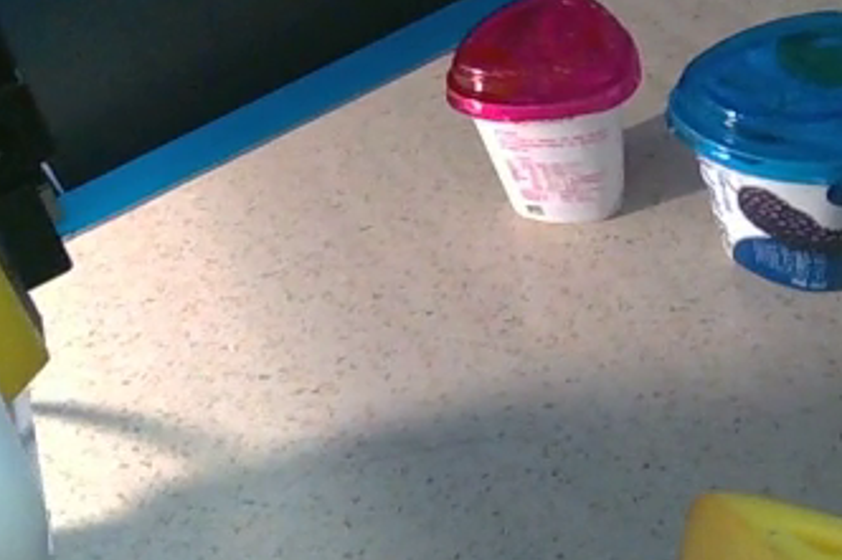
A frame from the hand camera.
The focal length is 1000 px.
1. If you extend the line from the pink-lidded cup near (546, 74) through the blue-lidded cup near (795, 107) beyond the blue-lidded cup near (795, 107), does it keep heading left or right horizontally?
Right.
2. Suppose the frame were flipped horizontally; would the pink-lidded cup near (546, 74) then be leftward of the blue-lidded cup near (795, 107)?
No.
